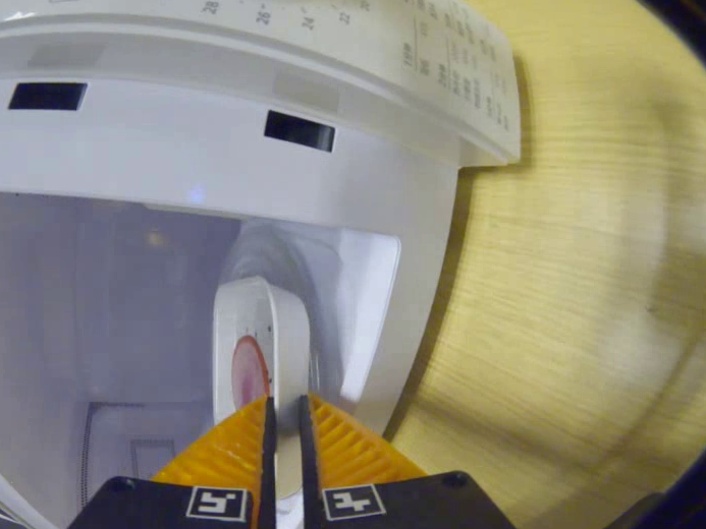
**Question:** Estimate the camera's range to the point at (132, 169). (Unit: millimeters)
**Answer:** 70 mm.

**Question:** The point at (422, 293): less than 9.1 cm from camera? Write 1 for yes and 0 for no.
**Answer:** 0

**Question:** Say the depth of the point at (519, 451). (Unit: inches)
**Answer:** 4 in.

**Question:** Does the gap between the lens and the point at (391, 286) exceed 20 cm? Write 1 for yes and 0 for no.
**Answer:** 0

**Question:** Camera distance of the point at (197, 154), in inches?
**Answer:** 3 in.

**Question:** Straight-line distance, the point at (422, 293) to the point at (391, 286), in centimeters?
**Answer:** 2 cm.

